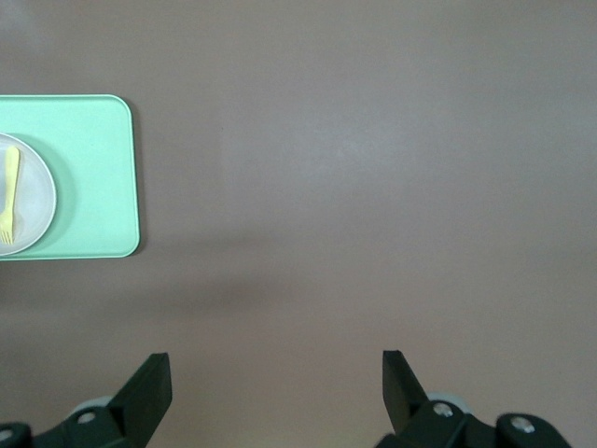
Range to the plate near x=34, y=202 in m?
0.593 metres

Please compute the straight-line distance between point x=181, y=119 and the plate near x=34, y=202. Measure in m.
0.280 metres

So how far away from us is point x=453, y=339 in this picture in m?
0.657 metres

